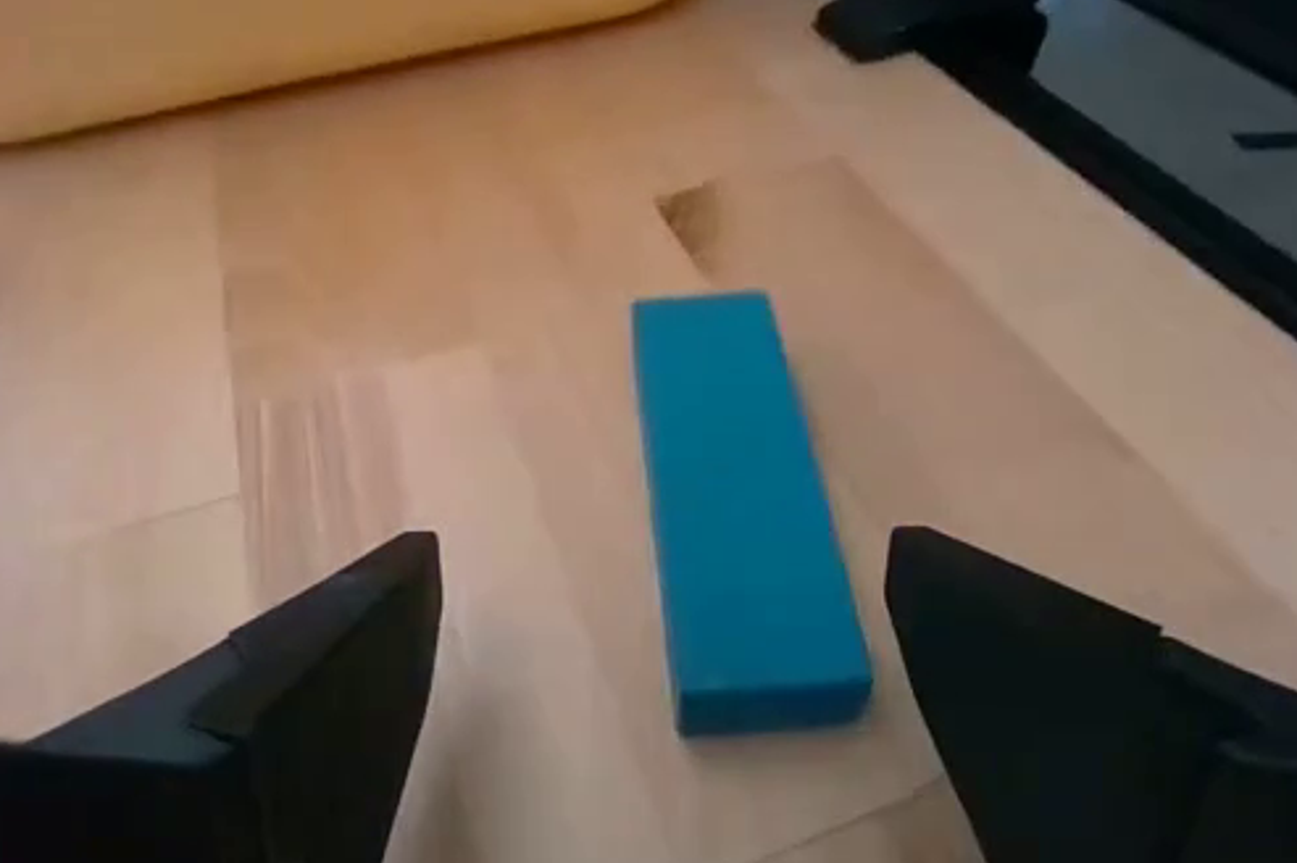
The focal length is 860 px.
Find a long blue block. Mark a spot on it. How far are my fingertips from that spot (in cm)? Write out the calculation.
Where the fingertips would meet: at (662, 585), depth ≈ 11.0 cm
Long blue block: at (748, 509), depth ≈ 11.6 cm
Forward = object depth - fingertip depth = 11.6 - 11.0 = 0.6 cm
Right of the fingertips ≈ 1.2 cm
Down from the fingertips ≈ -0.9 cm
Straight-line distance = √(forward² + right² + down²) = √(0.6² + 1.2² + (-0.9)²) = 1.6 cm
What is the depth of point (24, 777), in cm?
4.0
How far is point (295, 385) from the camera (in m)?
0.156
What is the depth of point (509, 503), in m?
0.135
